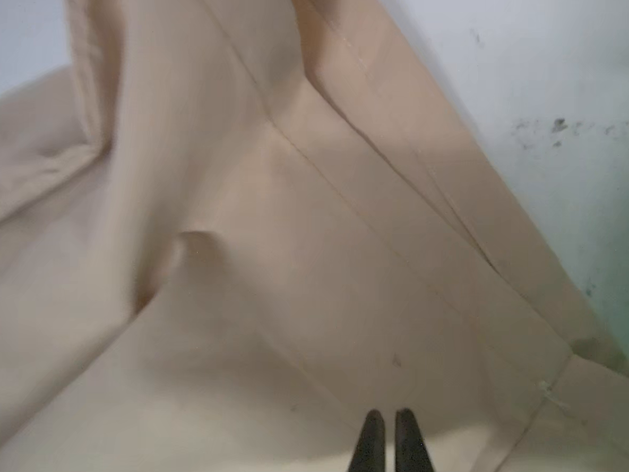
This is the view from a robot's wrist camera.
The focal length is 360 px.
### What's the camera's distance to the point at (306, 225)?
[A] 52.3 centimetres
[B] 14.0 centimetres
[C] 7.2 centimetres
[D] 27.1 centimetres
[B] 14.0 centimetres

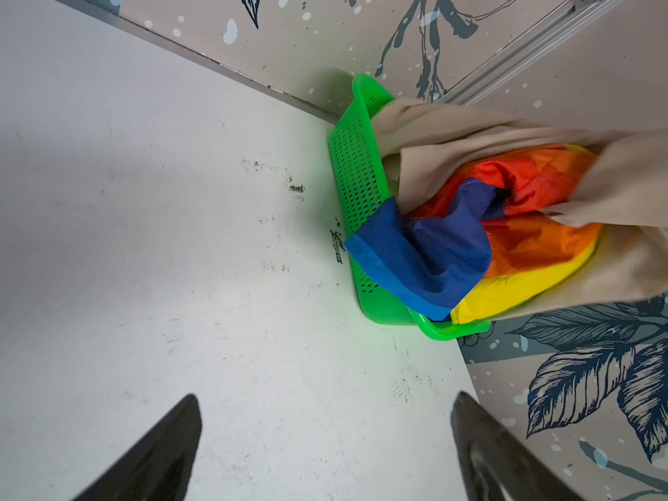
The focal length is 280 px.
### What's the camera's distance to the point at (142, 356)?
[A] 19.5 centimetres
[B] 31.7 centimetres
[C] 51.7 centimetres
[A] 19.5 centimetres

